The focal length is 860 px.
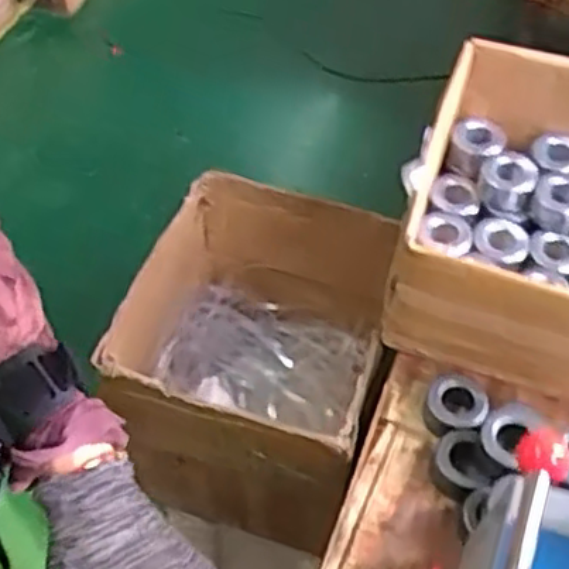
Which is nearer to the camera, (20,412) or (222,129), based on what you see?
(20,412)

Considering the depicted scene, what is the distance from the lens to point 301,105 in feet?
7.423

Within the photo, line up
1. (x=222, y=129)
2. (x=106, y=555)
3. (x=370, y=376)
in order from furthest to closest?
(x=222, y=129) > (x=370, y=376) > (x=106, y=555)

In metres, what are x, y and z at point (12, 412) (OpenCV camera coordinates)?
(-0.135, 0.064, 0.425)

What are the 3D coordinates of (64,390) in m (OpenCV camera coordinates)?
(-0.110, 0.053, 0.428)

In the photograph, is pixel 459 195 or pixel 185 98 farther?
pixel 185 98

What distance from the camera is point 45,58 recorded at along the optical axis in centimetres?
234.1

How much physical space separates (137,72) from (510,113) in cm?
149.2

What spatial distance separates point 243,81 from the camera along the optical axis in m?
2.336

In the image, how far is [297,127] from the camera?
7.276 feet

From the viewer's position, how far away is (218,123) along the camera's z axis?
2251mm

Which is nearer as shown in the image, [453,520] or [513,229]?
[453,520]

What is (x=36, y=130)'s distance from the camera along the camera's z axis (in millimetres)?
2280

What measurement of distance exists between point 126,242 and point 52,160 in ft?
1.149

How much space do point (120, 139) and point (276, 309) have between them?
120.4 cm

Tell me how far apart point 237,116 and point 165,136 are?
0.196 m

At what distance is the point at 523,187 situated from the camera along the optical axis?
0.981m

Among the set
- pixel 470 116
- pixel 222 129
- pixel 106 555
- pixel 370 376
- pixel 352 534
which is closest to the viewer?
pixel 106 555

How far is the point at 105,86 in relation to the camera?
2313 mm

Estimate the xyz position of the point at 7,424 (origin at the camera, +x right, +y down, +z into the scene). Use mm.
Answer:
(-138, 70, 429)

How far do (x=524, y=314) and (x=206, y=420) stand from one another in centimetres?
34.6

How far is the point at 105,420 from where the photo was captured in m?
0.438

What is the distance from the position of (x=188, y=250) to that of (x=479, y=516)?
514mm
